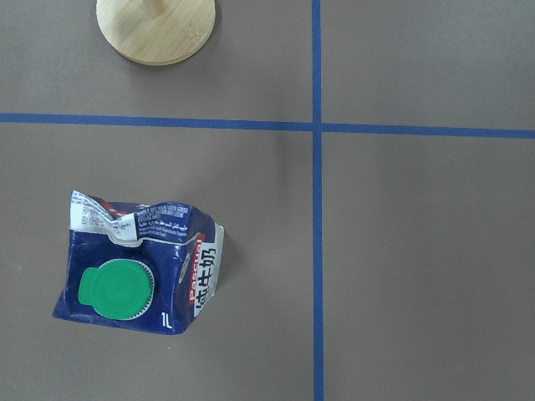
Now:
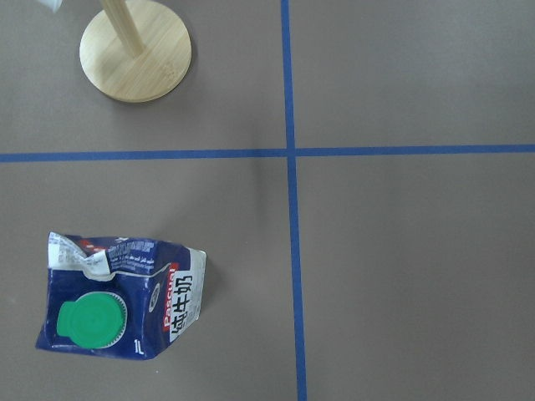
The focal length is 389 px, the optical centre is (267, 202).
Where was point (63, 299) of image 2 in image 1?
[86, 265]
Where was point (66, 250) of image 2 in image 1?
[90, 211]
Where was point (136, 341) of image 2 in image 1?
[164, 314]
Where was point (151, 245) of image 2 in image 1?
[185, 210]
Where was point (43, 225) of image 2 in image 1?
[53, 190]
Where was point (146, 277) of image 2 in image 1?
[178, 245]
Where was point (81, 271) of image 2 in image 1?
[106, 235]
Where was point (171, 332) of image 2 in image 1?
[196, 306]
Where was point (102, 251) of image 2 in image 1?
[129, 214]
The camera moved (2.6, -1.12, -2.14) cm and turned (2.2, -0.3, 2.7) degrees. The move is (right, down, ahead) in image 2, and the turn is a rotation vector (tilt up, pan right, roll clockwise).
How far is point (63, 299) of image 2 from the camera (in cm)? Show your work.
Same point in image 1: (86, 265)
Lens distortion: small
With the camera's turn undone = (86, 265) rotated by (-2.2, 0.3, -2.7) degrees = (91, 289)
Disparity in x = 91 − 63 = 28 px
Pixels from centre = 91 − 267 = -176 px
Depth = (focal length × move right − pixels from centre × move ahead) / disparity = (389 × 2.6 − (-176) × (-2.14)) / 28 = (1011.4 − 376.64) / 28 = 634.76 / 28 = 22.7 cm
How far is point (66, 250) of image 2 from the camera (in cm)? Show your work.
Same point in image 1: (90, 211)
Lens distortion: small
With the camera's turn undone = (90, 211) rotated by (-2.2, 0.3, -2.7) degrees = (93, 234)
Disparity in x = 93 − 66 = 27 px
Pixels from centre = 93 − 267 = -174 px
Depth = (focal length × move right − pixels from centre × move ahead) / disparity = (389 × 2.6 − (-174) × (-2.14)) / 27 = (1011.4 − 372.36) / 27 = 639.04 / 27 = 23.7 cm
